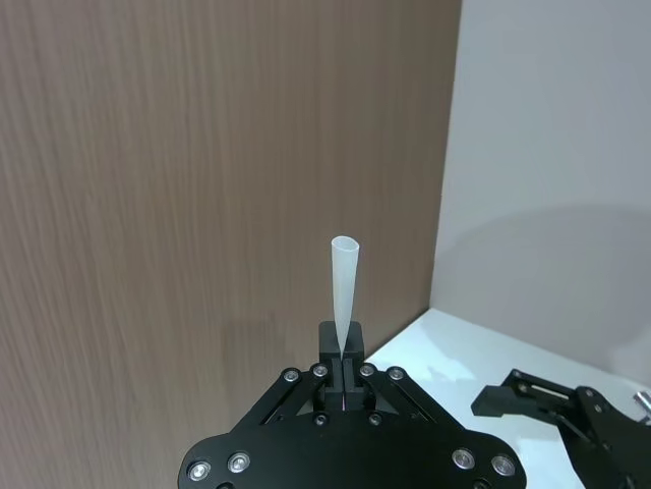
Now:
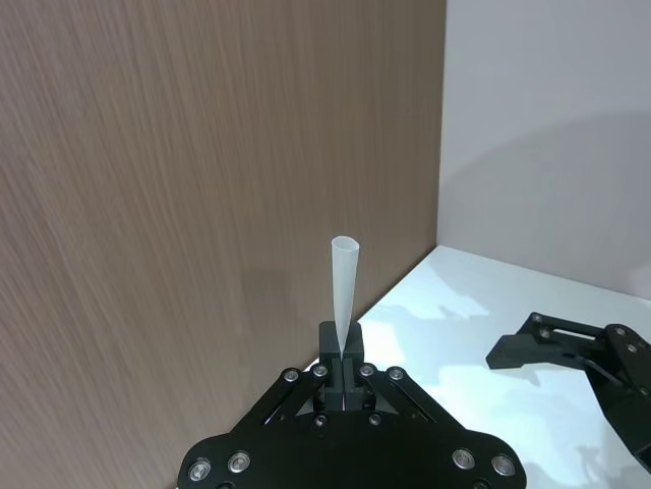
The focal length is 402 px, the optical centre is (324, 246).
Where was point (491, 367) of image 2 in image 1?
[475, 413]
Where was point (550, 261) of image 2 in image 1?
[536, 333]
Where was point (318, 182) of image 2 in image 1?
[327, 238]
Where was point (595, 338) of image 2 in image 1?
[568, 397]
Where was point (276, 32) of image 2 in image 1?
[305, 106]
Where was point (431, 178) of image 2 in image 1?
[428, 244]
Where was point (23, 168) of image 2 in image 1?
[83, 200]
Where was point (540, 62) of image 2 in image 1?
[531, 152]
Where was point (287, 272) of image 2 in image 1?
[289, 318]
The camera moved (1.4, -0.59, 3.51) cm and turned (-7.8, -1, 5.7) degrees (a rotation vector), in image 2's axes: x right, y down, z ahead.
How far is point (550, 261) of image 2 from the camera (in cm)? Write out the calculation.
Match in image 1: (536, 333)
Lens distortion: small
Corrected for the turn = (536, 333) rotated by (7.8, 1, -5.7) degrees = (546, 256)
Shift in y = 256 − 261 = -5 px, too small to triangulate
Depth by eye ≈ 63.0 cm
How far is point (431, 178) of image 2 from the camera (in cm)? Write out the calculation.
Match in image 1: (428, 244)
Lens distortion: small
Corrected for the turn = (428, 244) rotated by (7.8, 1, -5.7) degrees = (433, 178)
Shift in x = 433 − 431 = 2 px, too small to triangulate
Depth by eye ≈ 65.4 cm
